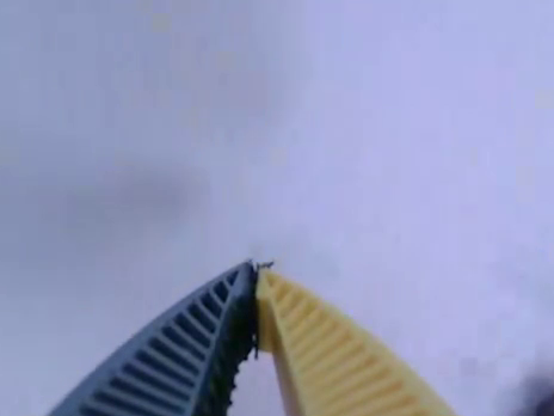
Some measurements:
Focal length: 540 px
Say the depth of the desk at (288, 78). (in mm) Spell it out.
one hundred fifty-nine millimetres
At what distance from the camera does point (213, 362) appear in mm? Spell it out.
ninety-nine millimetres
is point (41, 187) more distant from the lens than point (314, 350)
yes
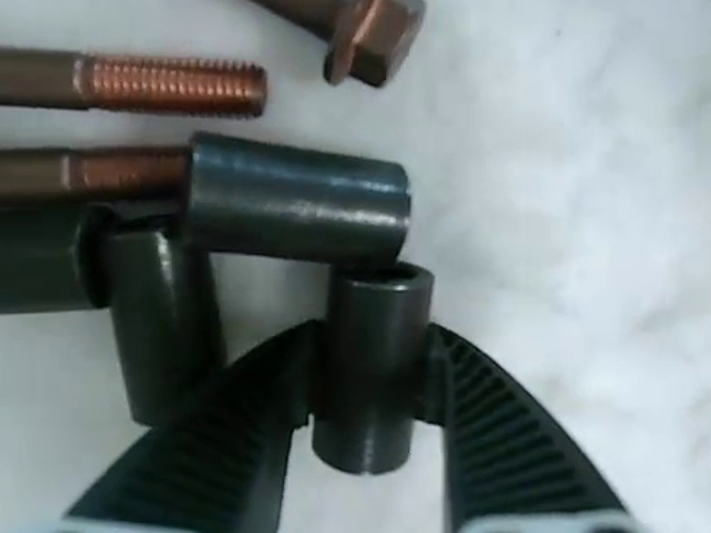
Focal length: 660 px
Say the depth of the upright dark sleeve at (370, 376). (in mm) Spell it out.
one hundred twenty millimetres
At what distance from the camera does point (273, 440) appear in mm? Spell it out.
one hundred three millimetres
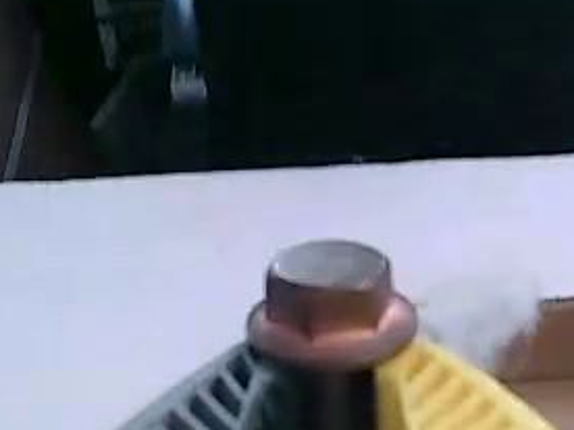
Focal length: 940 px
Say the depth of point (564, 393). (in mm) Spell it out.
three hundred seventy-two millimetres
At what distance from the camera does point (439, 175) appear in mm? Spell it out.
four hundred seventy-four millimetres
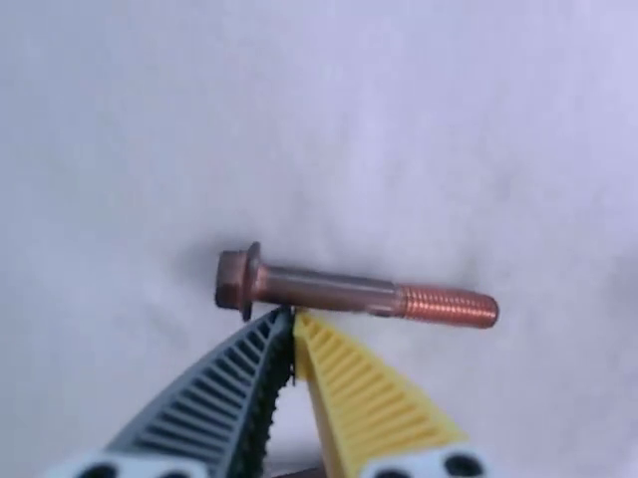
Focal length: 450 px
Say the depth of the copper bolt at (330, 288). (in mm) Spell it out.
one hundred twenty-three millimetres
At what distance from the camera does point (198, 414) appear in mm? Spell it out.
eighty-seven millimetres
